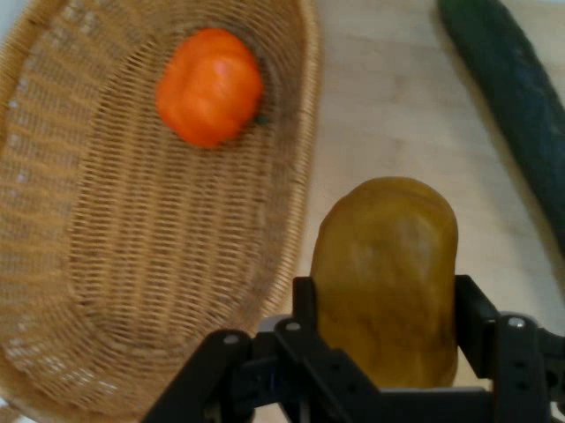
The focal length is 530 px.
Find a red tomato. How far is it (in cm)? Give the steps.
Pixel: (209, 85)
Edges: (174, 129), (246, 47)
Size in the image = √((246 - 174)² + (129 - 47)²) = 109 px
Real size ≈ 7.6 cm
Depth = focal length · real size / size in the image = 530 · 7.6 / 109 = 37.0 cm
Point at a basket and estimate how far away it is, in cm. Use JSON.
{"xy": [133, 291], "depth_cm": 41.1}
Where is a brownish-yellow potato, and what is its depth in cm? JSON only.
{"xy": [389, 263], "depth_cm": 16.5}
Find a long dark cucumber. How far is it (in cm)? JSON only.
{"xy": [516, 97], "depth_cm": 33.5}
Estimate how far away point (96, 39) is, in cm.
45.5
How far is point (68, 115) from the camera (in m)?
0.455
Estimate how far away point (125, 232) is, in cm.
42.6
